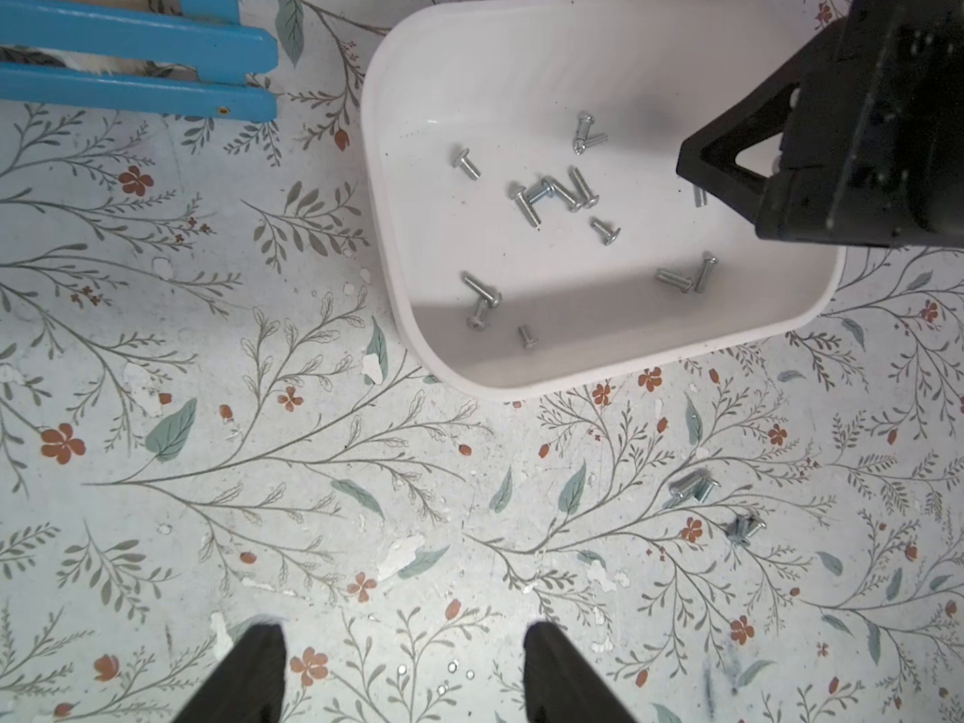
Relative to the gripper, the small silver screw located at (707, 258) is on the right.
In the pointing direction, the distance still to close between the jaws and the small silver screw located at (707, 258) is 23.9 centimetres.
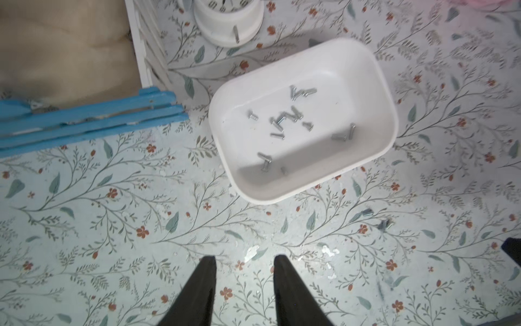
Relative to the gripper, the screw located at (261, 155) is on the right.
In the pointing direction, the distance still to close between the jaws and the screw located at (261, 155) is 21.0 centimetres.
